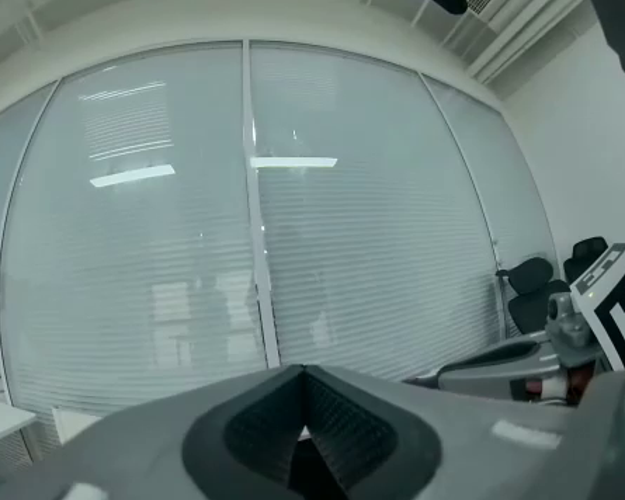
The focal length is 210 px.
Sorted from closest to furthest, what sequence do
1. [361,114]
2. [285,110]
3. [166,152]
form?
[166,152]
[285,110]
[361,114]

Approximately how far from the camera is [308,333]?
0.594 meters

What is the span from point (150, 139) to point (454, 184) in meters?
1.283

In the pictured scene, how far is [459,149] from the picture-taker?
984 mm

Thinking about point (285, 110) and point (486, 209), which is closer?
point (285, 110)

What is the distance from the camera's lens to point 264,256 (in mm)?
596

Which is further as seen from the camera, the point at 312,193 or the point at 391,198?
the point at 391,198

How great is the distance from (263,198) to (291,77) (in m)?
0.642

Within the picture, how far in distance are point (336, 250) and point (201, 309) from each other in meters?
0.443

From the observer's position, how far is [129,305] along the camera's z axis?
474mm

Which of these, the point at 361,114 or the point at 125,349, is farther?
the point at 361,114

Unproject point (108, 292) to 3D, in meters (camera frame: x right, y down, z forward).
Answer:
(-0.596, 0.120, 0.461)

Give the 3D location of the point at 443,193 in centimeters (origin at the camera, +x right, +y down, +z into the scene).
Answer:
(58.4, -25.8, 86.2)

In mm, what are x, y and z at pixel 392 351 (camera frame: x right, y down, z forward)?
(270, 336, 642)

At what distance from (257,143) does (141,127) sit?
0.460 metres

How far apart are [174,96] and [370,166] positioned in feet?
2.742

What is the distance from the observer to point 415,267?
2.413ft

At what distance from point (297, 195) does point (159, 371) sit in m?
0.680

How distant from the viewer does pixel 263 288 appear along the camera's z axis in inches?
22.54

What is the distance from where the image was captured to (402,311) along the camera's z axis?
26.94 inches

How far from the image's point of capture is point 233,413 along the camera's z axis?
57mm

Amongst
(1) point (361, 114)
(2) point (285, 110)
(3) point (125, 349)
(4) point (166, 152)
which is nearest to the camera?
(3) point (125, 349)

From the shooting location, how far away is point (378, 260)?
704 millimetres
